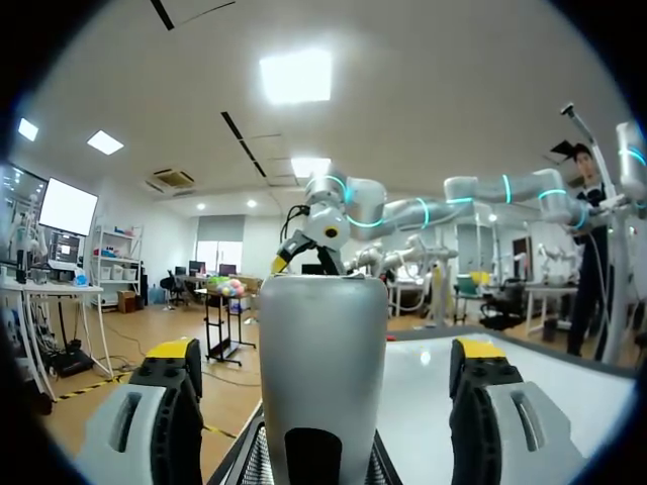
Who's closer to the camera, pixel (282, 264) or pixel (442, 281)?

pixel (282, 264)

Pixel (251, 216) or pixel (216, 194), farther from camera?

pixel (251, 216)

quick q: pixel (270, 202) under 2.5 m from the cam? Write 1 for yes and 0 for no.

0

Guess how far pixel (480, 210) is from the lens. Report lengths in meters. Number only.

3.98

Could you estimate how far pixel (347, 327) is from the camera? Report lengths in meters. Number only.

0.06

